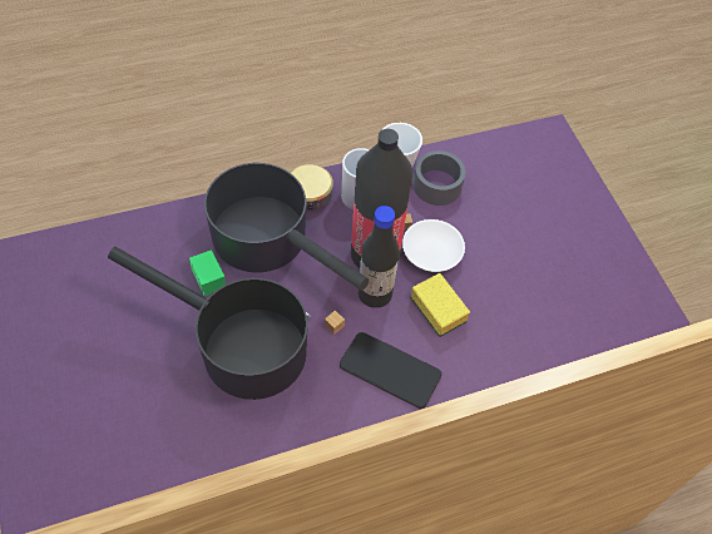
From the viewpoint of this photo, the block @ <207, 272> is 1.39 m away.
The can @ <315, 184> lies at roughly 1.50 m from the camera.
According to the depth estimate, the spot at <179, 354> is 1.35 m from the camera.
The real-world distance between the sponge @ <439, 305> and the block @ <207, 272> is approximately 0.39 m.
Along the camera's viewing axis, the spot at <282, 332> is 1.37 m out.
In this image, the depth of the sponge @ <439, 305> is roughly 1.37 m.
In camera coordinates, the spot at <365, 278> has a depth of 1.29 m.
